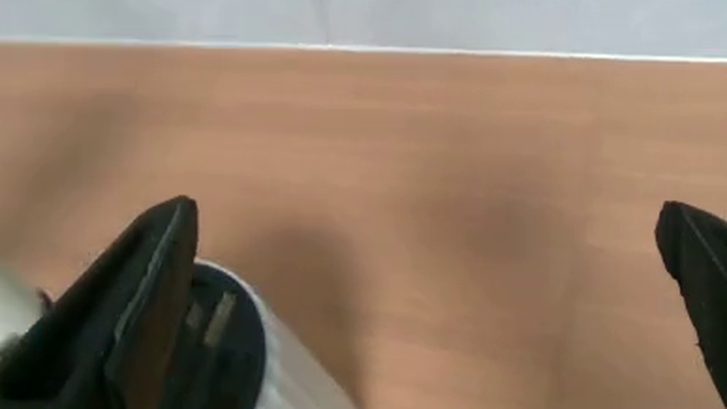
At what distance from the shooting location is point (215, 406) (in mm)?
293

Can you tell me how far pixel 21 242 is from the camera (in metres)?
0.714

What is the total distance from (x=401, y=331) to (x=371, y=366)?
41mm

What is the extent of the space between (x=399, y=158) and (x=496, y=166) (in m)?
0.105

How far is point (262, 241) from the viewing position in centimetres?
63.3

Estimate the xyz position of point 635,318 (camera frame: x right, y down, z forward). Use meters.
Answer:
(0.224, 0.094, 0.491)

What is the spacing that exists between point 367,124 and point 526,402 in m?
0.367

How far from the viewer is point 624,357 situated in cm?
47.3

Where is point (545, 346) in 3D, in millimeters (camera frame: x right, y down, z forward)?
(149, 117, 493)

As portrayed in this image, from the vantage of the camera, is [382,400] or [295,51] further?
[295,51]

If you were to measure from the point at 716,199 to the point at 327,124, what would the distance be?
1.360ft

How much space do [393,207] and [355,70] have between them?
0.234 m

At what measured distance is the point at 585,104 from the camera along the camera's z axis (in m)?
0.643

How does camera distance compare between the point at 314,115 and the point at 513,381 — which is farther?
the point at 314,115

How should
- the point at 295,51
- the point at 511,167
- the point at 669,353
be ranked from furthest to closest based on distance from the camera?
the point at 295,51
the point at 511,167
the point at 669,353

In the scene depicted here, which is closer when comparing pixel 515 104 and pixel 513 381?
pixel 513 381

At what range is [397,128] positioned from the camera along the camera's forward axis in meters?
0.692

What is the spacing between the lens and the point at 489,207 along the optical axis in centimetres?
59.0

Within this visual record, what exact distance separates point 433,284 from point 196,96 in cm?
44.0

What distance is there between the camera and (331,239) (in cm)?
61.3

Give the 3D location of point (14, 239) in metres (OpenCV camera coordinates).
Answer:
(-0.405, 0.041, 0.721)

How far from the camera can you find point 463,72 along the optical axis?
0.720 meters

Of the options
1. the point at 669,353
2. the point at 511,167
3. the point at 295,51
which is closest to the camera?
the point at 669,353
